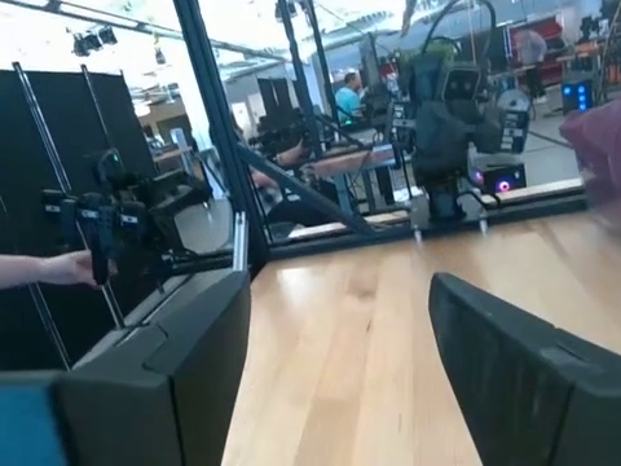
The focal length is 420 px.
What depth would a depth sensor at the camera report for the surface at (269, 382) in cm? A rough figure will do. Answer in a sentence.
I'd say 46 cm.
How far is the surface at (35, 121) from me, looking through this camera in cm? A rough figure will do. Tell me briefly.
About 249 cm from the camera.
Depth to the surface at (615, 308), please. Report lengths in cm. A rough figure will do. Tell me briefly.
Depth: 43 cm.
